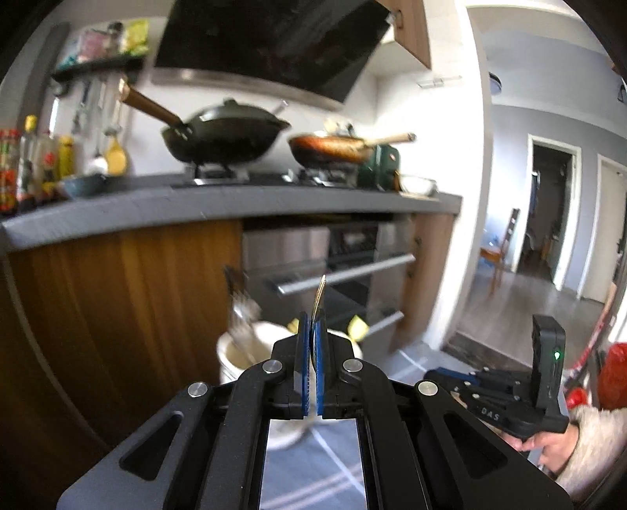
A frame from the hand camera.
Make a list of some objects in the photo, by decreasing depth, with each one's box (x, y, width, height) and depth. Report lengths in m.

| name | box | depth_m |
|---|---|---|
| wooden chair | [480, 209, 40, 88] | 1.777 |
| white bowl | [400, 174, 37, 23] | 1.001 |
| brown frying pan | [288, 133, 128, 35] | 0.738 |
| black wok | [120, 84, 171, 84] | 0.485 |
| white bucket | [216, 322, 146, 128] | 0.236 |

